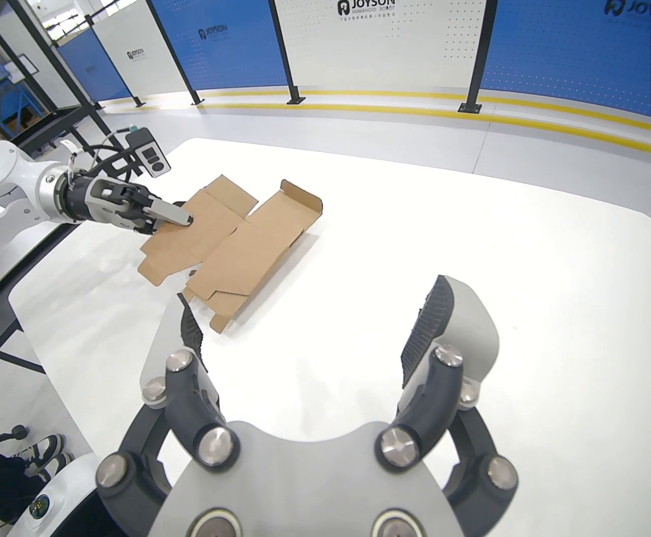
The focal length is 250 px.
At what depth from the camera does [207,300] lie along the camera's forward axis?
303mm

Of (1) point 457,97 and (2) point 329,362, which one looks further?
(1) point 457,97

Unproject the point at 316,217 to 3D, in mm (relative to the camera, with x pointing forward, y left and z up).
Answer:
(362, 4, 69)

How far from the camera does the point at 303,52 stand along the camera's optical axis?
1749 mm

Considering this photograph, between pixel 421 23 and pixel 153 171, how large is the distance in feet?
5.998

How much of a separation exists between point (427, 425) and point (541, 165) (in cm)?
174.3

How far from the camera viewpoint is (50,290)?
43.6cm

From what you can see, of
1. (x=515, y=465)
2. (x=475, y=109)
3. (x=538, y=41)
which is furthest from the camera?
(x=475, y=109)

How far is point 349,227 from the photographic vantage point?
1.259 ft

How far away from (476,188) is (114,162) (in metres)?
0.559

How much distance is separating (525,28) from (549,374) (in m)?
1.871

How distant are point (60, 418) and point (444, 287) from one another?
52.00 inches

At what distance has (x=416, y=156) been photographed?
146.4 centimetres

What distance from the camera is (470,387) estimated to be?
0.078m

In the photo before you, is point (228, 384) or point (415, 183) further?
point (415, 183)

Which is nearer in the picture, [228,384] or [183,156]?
[228,384]

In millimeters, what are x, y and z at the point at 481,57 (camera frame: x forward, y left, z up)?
(1335, -967, 1235)

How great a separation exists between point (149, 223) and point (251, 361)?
0.784 feet

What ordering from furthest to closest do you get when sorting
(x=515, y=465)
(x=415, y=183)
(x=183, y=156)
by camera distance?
(x=183, y=156)
(x=415, y=183)
(x=515, y=465)

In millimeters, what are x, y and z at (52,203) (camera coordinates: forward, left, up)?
(288, 334, 79)

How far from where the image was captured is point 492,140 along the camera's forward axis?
140.9 cm

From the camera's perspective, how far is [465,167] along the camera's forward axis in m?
1.332

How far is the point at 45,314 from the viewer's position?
400 mm
